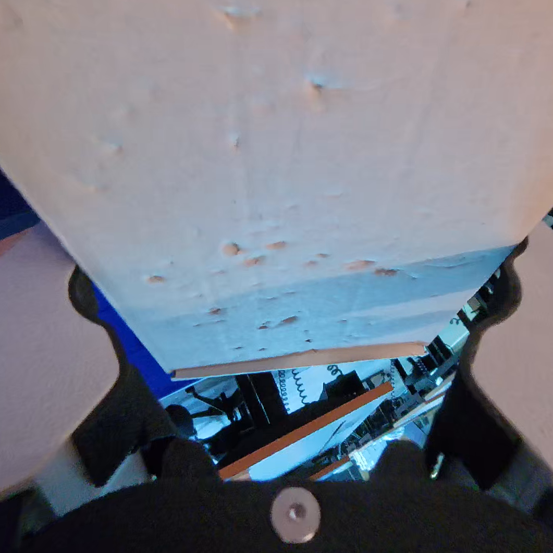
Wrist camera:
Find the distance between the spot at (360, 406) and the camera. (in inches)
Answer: 55.6 in
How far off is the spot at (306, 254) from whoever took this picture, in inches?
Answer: 3.8 in
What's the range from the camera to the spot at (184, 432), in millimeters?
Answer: 1683 mm
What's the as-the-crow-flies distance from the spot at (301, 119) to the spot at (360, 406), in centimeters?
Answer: 144.3 cm
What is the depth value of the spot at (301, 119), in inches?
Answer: 2.4 in
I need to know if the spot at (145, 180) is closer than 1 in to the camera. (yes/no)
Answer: no
